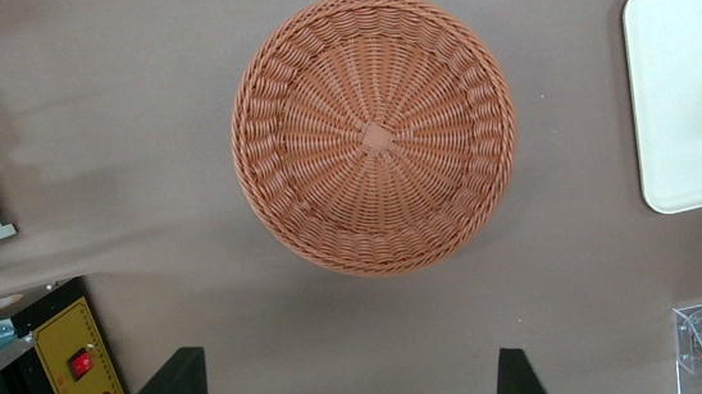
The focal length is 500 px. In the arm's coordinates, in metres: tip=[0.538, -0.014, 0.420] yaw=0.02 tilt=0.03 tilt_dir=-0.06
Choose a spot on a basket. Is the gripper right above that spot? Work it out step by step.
Basket: pixel (373, 117)
Spot straight below the gripper: (368, 183)
Offset right in the picture ≈ 0.006 m
Offset up in the picture ≈ 0.075 m
Picture right, in the arm's axes = (cos(yaw), sin(yaw)) = (cos(0.02), sin(0.02)) = (1.000, 0.020)
Picture up, in the arm's axes = (-sin(yaw), cos(yaw)) = (-0.020, 1.000)
Move = offset right · picture right + offset up · picture up = 0.006 · (1.000, 0.020) + 0.075 · (-0.020, 1.000) = (0.005, 0.075) m
Target = tip + move = (0.538, -0.014) + (0.005, 0.075) = (0.543, 0.061) m
Length of the move = √(0.005² + 0.075²) = 0.075 m
Lined up (within 0.02 m)? 0.075 ≥ 0.02, so no
